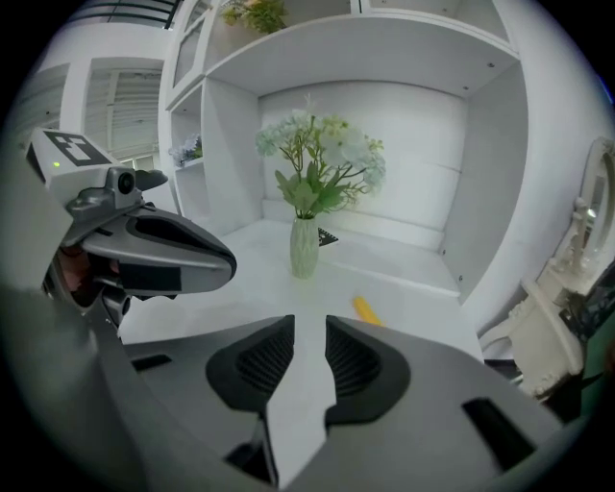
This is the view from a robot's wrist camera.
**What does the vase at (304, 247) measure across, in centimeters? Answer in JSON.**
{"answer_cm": 4.9}

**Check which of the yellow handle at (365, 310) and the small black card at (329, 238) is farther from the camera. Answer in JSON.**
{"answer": "small black card"}

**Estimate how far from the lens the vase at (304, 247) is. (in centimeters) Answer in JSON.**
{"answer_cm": 24.7}

